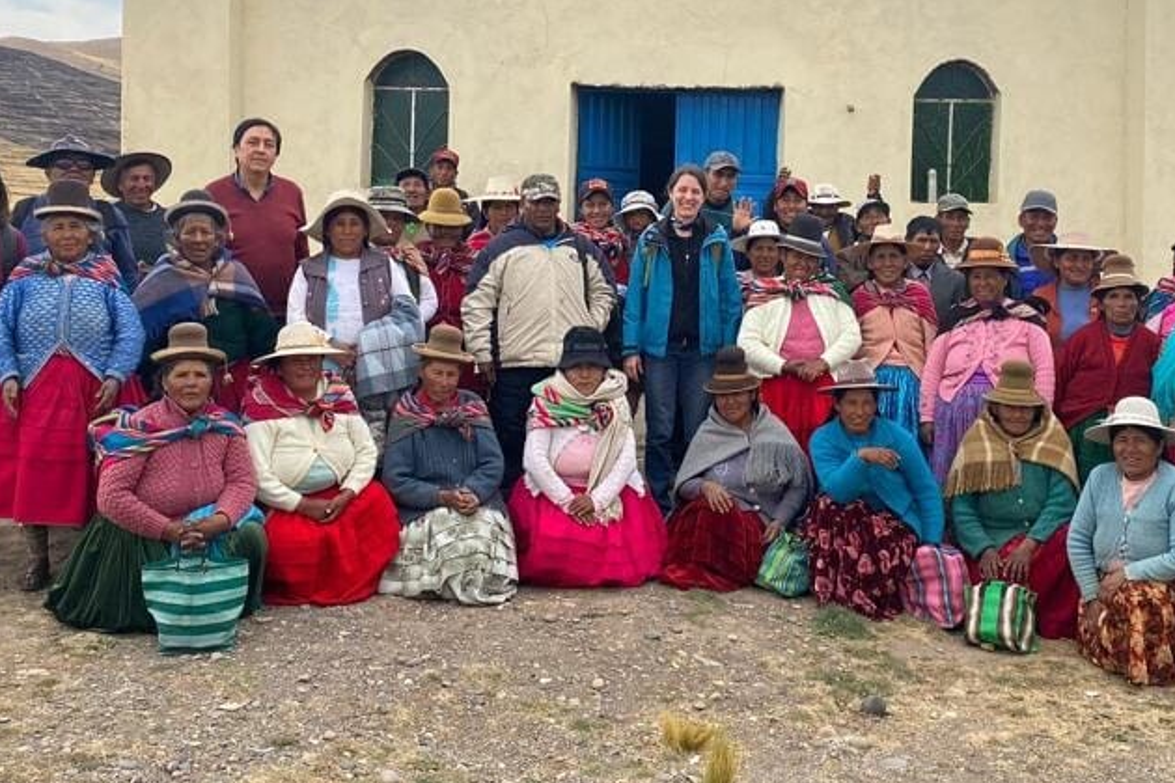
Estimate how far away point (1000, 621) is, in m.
5.039
